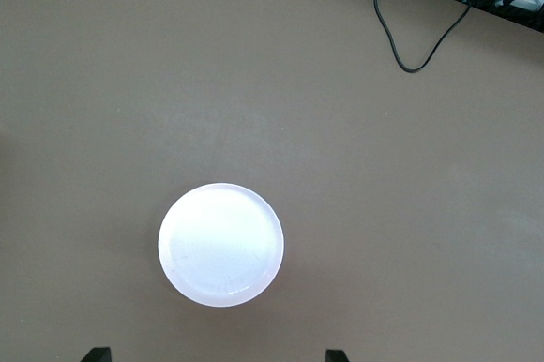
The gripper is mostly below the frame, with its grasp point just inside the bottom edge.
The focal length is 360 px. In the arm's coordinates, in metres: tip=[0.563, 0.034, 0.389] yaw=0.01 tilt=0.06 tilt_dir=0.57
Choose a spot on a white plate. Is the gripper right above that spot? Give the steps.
White plate: at (221, 234)
Spot straight below the gripper: (223, 244)
Gap right in the image: about -0.003 m
Gap up in the image: about 0.015 m
Image right, in the arm's axes = (cos(yaw), sin(yaw)) = (cos(0.01), sin(0.01)) = (1.000, 0.010)
Image up, in the arm's axes = (-sin(yaw), cos(yaw)) = (-0.010, 1.000)
Move = gap right * image right + gap up * image up = -0.003 * (1.000, 0.010) + 0.015 * (-0.010, 1.000) = (-0.003, 0.015) m
Goal = tip + move = (0.563, 0.034) + (-0.003, 0.015) = (0.560, 0.049) m
Length of the move = sqrt((-0.003)^2 + 0.015^2) = 0.015 m
Lined up (within 0.02 m)? 0.015 < 0.02, so yes
